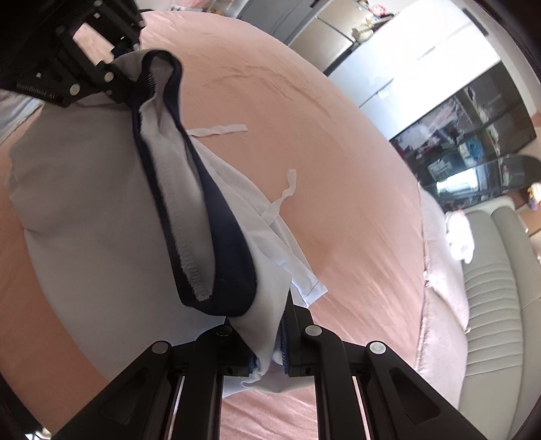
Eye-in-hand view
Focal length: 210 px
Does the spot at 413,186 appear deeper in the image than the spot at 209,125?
Yes.

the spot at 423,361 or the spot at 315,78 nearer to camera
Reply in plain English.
That would be the spot at 423,361.

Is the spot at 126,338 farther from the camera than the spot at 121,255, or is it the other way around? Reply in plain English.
the spot at 121,255

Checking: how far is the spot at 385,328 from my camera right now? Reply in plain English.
Somewhere near 33.5 cm.

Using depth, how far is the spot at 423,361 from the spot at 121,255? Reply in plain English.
About 64.1 cm.

